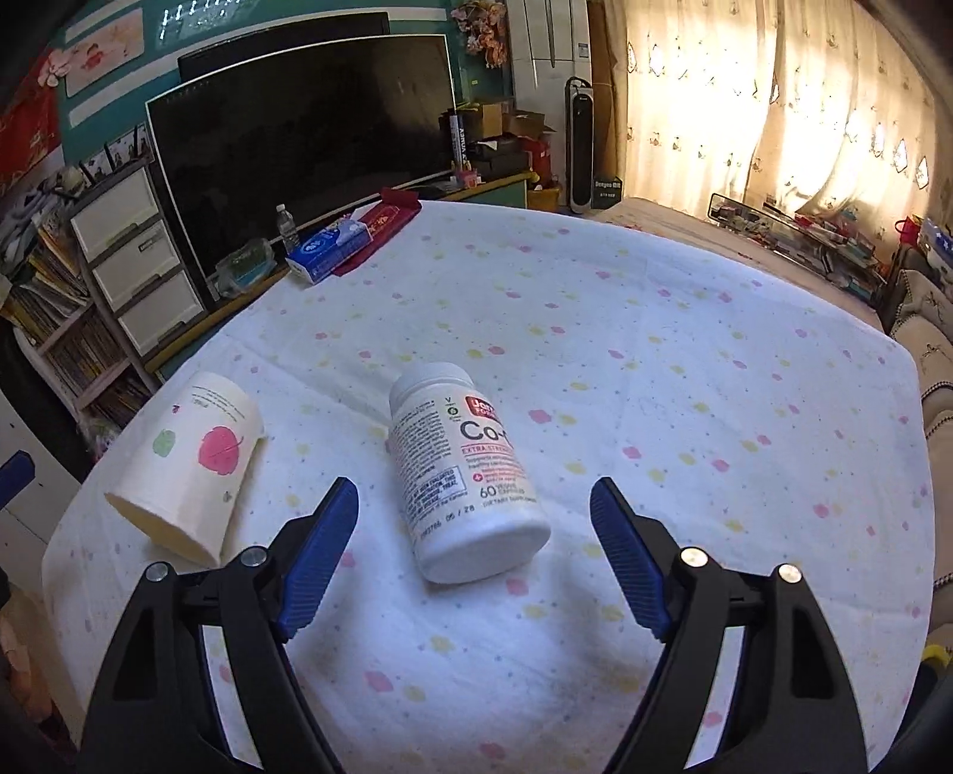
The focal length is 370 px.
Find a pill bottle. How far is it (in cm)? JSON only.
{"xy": [475, 517], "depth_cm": 10.6}
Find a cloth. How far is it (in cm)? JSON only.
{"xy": [752, 417], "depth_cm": 16.6}
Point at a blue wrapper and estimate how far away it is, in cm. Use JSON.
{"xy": [335, 243], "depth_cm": 30.8}
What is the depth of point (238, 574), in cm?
6.1
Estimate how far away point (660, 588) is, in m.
0.064
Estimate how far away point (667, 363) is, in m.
0.201
